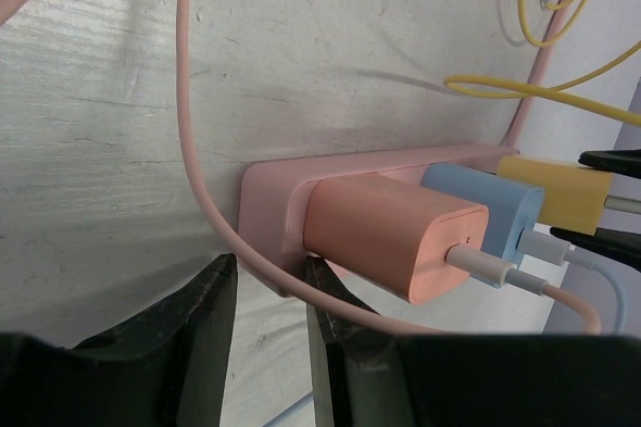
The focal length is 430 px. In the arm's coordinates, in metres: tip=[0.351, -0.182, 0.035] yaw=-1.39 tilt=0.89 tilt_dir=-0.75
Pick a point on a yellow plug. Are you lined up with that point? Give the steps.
Yellow plug: pixel (577, 191)
Going straight down, the gripper lands at: (270, 266)
Gap right in the picture: about 0.118 m
Gap up in the picture: about 0.014 m
Picture right, in the arm's axes = (cos(yaw), sin(yaw)) = (cos(-1.39), sin(-1.39)) = (0.180, -0.984)
Picture up, in the arm's axes = (-sin(yaw), cos(yaw)) = (0.984, 0.180)
Move = gap right * picture right + gap up * picture up = 0.118 * (0.180, -0.984) + 0.014 * (0.984, 0.180) = (0.035, -0.114) m
Goal = tip + move = (0.351, -0.182) + (0.035, -0.114) = (0.386, -0.296) m
Length of the move = sqrt(0.035^2 + (-0.114)^2) = 0.119 m
Lined up (within 0.02 m)? 0.119 >= 0.02, so no
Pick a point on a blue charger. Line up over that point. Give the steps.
Blue charger: pixel (514, 202)
Going straight down, the gripper lands at: (270, 266)
Gap right in the picture: about 0.082 m
Gap up in the picture: about 0.015 m
Picture right, in the arm's axes = (cos(yaw), sin(yaw)) = (cos(-1.39), sin(-1.39)) = (0.180, -0.984)
Picture up, in the arm's axes = (-sin(yaw), cos(yaw)) = (0.984, 0.180)
Move = gap right * picture right + gap up * picture up = 0.082 * (0.180, -0.984) + 0.015 * (0.984, 0.180) = (0.030, -0.078) m
Goal = tip + move = (0.351, -0.182) + (0.030, -0.078) = (0.381, -0.260) m
Length of the move = sqrt(0.030^2 + (-0.078)^2) = 0.084 m
Lined up before moving (within 0.02 m)? 0.084 >= 0.02, so no
